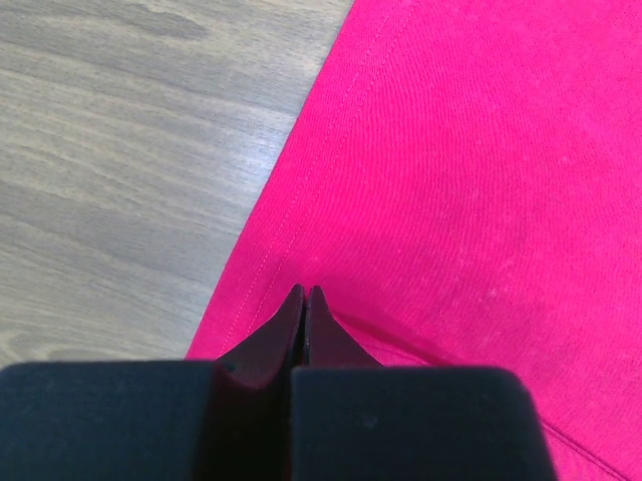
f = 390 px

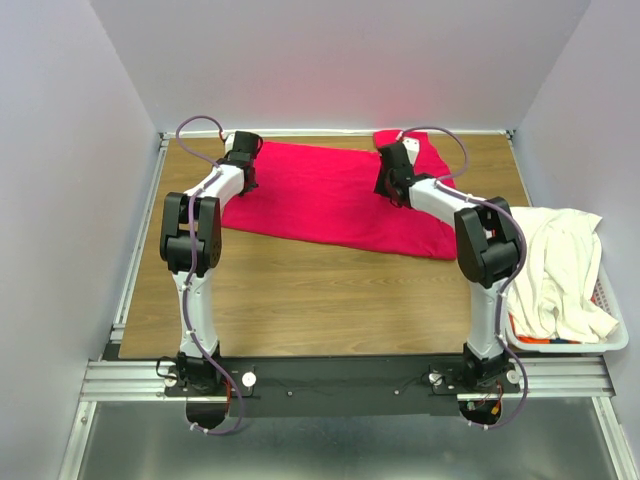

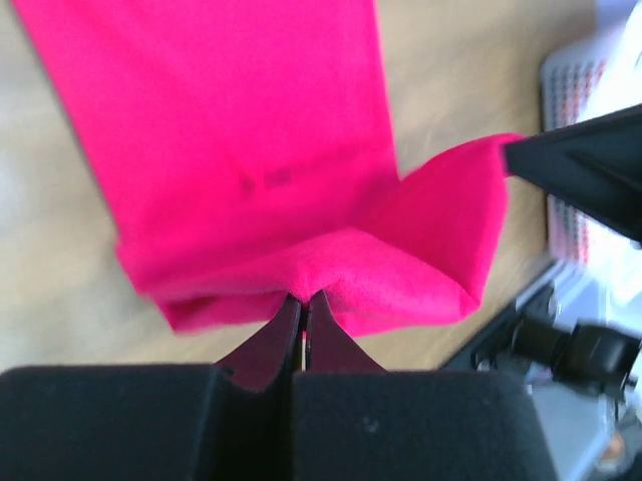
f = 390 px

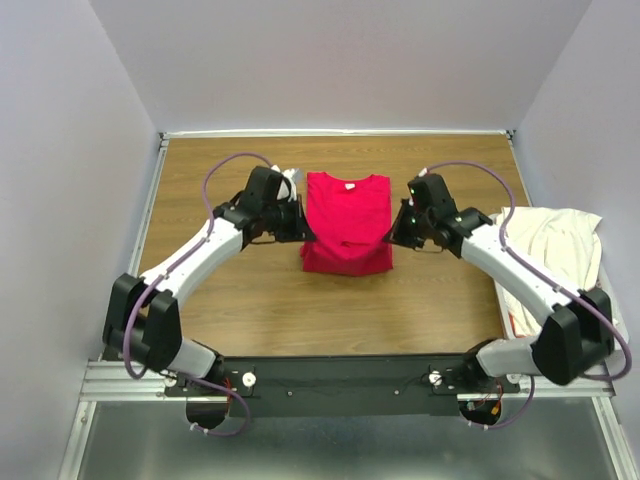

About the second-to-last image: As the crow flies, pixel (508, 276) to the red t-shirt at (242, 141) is forty-one centimetres.
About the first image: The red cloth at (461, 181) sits sixteen centimetres from the camera.
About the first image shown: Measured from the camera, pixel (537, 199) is fifteen centimetres away.
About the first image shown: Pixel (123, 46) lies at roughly sixteen centimetres from the camera.
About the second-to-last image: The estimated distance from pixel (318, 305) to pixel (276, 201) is nineteen centimetres.
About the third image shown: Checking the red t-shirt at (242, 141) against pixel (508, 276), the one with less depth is the red t-shirt at (242, 141).
